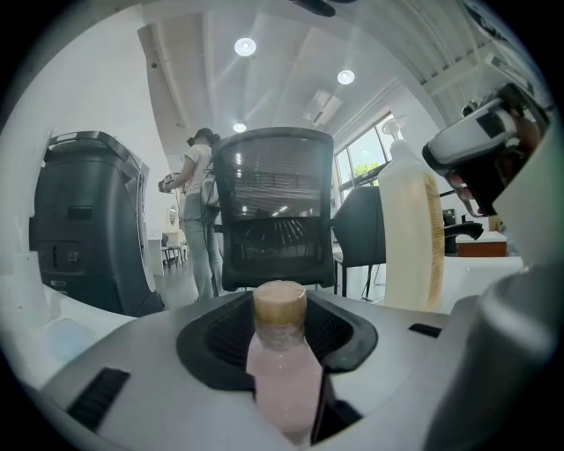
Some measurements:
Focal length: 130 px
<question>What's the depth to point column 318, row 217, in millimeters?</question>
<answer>542 millimeters</answer>
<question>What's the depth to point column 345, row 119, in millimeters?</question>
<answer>4167 millimeters</answer>
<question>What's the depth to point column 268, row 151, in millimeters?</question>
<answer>444 millimeters</answer>
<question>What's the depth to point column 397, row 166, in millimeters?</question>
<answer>139 millimeters</answer>
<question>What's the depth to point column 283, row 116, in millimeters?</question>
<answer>4621 millimeters</answer>
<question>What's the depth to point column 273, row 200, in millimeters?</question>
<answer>509 millimeters</answer>
